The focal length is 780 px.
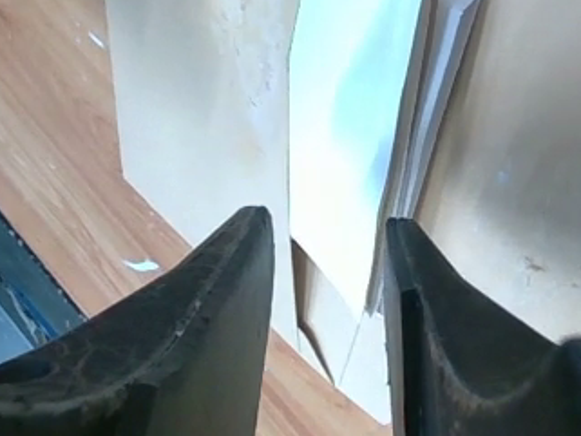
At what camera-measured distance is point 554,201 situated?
0.140 metres

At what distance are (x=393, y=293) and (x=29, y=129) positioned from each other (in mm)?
266

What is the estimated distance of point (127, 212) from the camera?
0.305 metres

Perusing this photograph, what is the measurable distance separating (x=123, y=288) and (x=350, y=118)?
22.4cm

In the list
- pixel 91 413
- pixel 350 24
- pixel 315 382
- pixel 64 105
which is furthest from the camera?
pixel 64 105

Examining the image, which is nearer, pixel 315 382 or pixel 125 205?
pixel 315 382

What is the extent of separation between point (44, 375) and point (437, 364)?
3.7cm

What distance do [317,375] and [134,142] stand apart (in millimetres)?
96

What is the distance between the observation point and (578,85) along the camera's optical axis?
124mm

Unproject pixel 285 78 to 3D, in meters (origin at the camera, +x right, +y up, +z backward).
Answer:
(-0.001, 0.031, -0.172)

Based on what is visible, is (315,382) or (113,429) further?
(315,382)

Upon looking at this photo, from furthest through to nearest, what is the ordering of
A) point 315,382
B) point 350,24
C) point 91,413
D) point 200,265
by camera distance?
point 315,382, point 350,24, point 200,265, point 91,413

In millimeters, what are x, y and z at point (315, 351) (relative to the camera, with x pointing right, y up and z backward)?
(8, -40, -238)

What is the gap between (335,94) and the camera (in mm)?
157

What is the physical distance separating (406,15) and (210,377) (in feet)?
0.233

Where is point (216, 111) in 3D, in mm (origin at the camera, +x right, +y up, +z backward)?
(-19, 28, -205)

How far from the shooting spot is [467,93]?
0.464 ft

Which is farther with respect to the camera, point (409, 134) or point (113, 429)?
point (409, 134)

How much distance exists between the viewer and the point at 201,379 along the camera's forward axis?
94mm

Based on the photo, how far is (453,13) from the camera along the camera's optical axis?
0.420 feet

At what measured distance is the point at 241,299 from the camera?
123mm

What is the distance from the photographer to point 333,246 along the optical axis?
7.17 inches

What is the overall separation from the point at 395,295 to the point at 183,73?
0.123 metres
